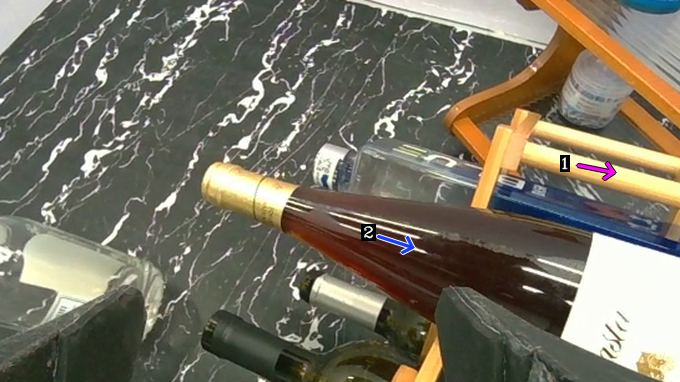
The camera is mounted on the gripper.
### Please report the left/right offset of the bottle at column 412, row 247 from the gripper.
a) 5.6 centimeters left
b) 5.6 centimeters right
b) 5.6 centimeters right

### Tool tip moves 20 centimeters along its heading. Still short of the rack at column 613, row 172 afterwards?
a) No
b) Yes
a) No

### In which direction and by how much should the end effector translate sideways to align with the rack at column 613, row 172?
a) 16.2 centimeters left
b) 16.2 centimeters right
b) 16.2 centimeters right

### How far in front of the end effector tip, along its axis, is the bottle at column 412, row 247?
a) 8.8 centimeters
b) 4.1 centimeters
a) 8.8 centimeters

